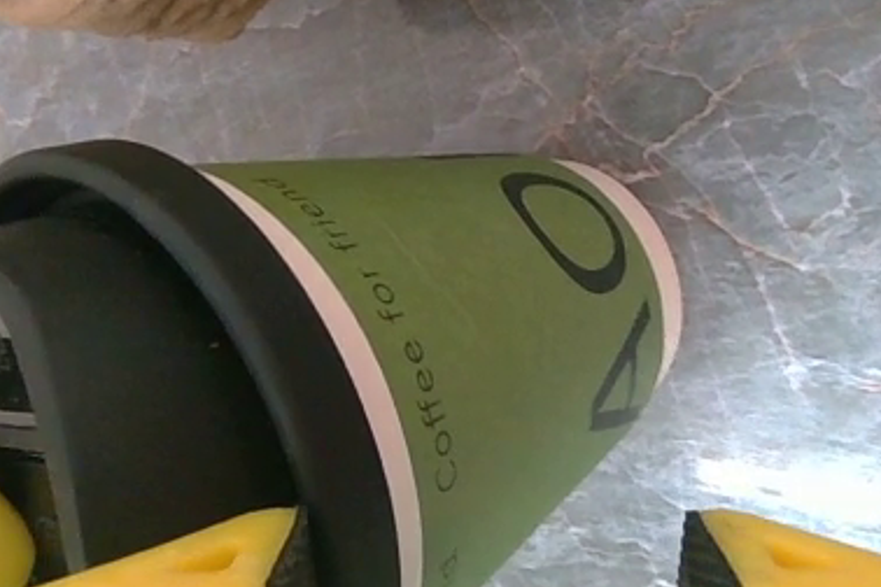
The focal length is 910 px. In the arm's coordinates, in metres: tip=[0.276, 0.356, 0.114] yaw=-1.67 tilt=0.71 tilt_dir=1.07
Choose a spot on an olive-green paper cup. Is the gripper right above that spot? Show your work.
Olive-green paper cup: pixel (495, 334)
Going straight down, the gripper lands at: (832, 319)
Error right in the image ≈ -0.019 m
Error up in the image ≈ 0.013 m
Image right, in the arm's axes = (cos(yaw), sin(yaw)) = (cos(-1.67), sin(-1.67)) = (-0.099, -0.995)
Image up, in the arm's axes = (-sin(yaw), cos(yaw)) = (0.995, -0.099)
Move = error right * image right + error up * image up = -0.019 * (-0.099, -0.995) + 0.013 * (0.995, -0.099) = (0.015, 0.018) m
New position = tip + move = (0.276, 0.356) + (0.015, 0.018) = (0.291, 0.374) m
Length of the move = sqrt(0.015^2 + 0.018^2) = 0.023 m
Lined up (within 0.02 m)? 0.023 >= 0.02, so no
